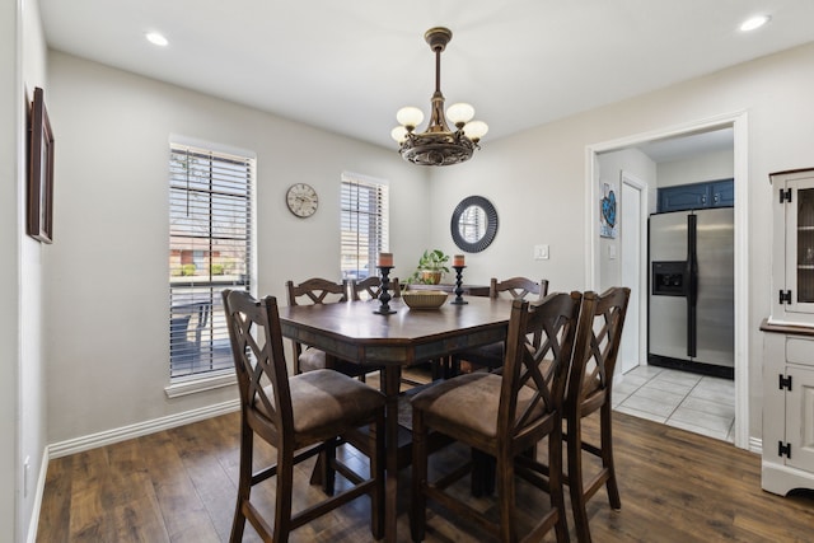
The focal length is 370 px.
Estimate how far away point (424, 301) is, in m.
2.076
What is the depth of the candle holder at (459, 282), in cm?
242.6
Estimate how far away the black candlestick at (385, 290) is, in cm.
196.6
